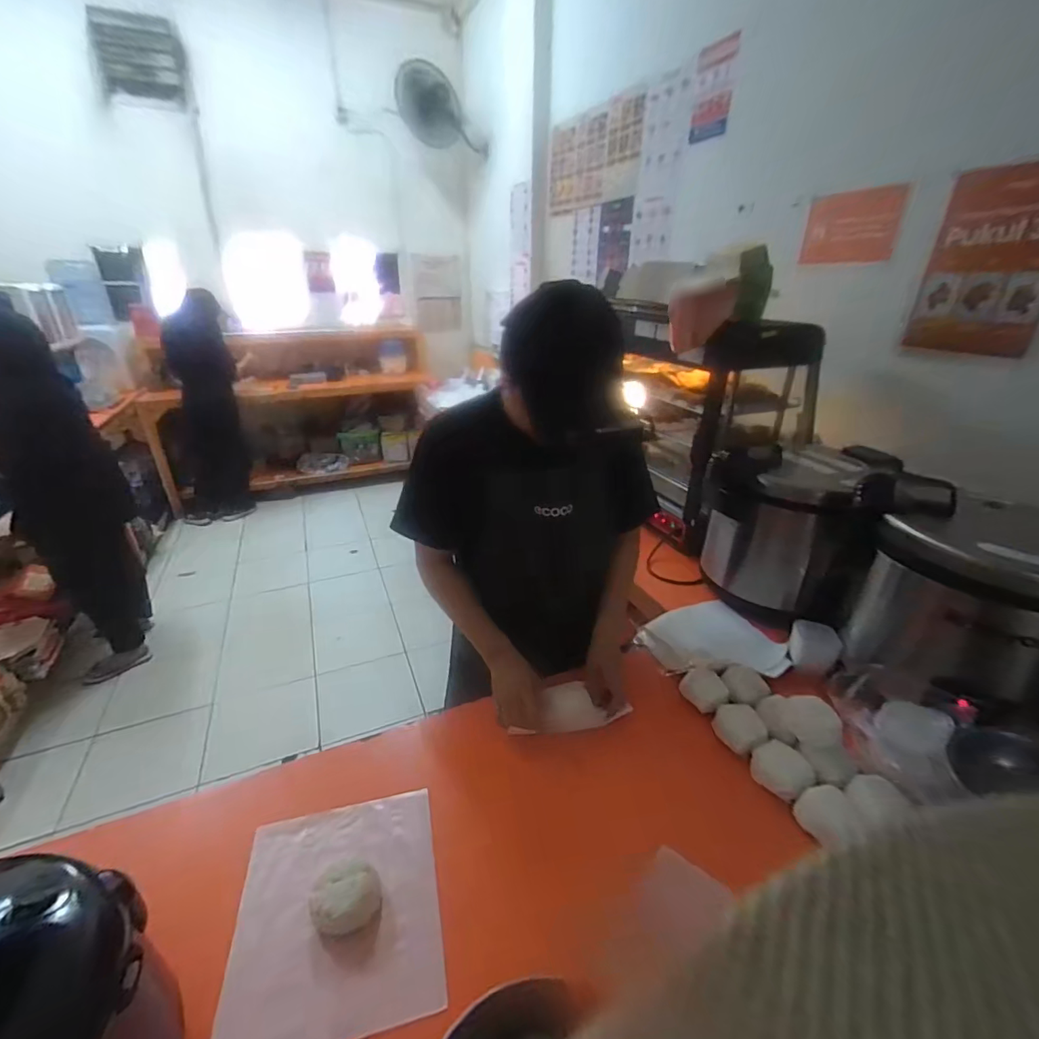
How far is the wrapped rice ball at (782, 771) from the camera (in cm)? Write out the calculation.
Edge pixels: (754, 748), (809, 787)
Actual size ≈ 10.9 cm
Size in the image = sqrt((809 - 754)^2 + (787 - 748)^2) = 67 px
Focal length ≈ 480 px
Depth = focal length * actual size / size in the image = 480 * 10.9 / 67 = 78.1 cm
